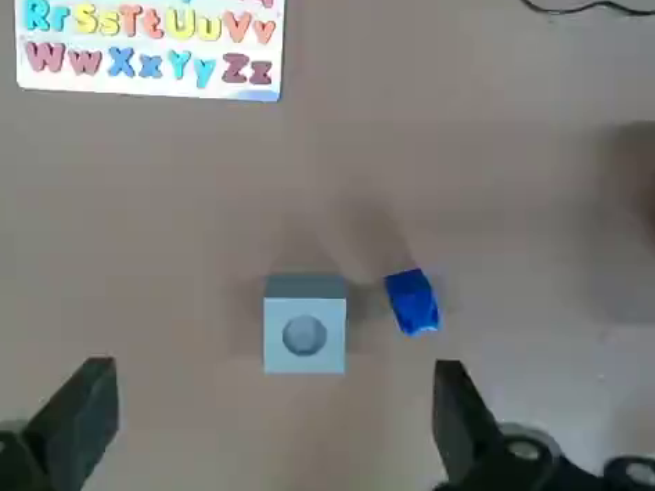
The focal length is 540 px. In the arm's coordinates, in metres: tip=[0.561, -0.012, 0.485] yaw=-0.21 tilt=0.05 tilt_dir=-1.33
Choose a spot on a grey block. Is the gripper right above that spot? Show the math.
Grey block: pixel (306, 304)
Going straight down, the gripper lands at: (297, 166)
Offset right in the picture ≈ 0.010 m
Offset up in the picture ≈ -0.143 m
Picture right, in the arm's axes = (cos(yaw), sin(yaw)) = (cos(-0.21), sin(-0.21)) = (0.978, -0.208)
Picture up, in the arm's axes = (-sin(yaw), cos(yaw)) = (0.208, 0.978)
Move = offset right · picture right + offset up · picture up = 0.010 · (0.978, -0.208) + (-0.143) · (0.208, 0.978) = (-0.020, -0.142) m
Goal = tip + move = (0.561, -0.012) + (-0.020, -0.142) = (0.541, -0.154) m
Distance to move = √((-0.020)² + (-0.142)²) = 0.143 m
Lined up (within 0.02 m)? 0.143 ≥ 0.02, so no
